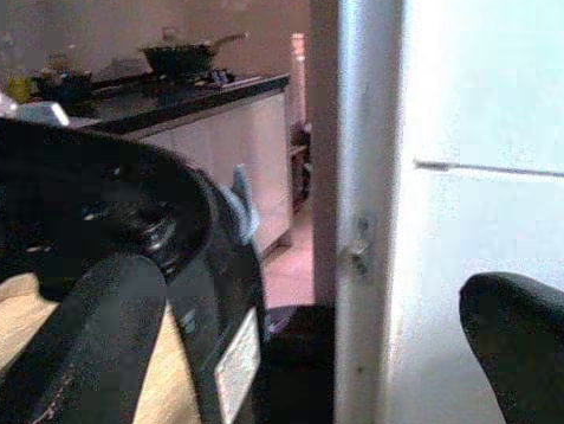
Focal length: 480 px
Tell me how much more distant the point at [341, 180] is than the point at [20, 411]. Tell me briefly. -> Something like 11.5 inches.
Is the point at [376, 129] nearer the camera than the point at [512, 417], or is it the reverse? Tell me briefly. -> The point at [512, 417].
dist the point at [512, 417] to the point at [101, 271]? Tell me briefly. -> Best guess: 3.1 inches.
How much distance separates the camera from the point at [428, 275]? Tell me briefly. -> Roughly 13.4 inches.
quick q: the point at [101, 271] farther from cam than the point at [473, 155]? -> no
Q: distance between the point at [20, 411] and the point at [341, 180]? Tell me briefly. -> I get 12.0 inches.
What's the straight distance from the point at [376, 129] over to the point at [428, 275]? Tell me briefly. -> Roughly 4.3 inches in a straight line.
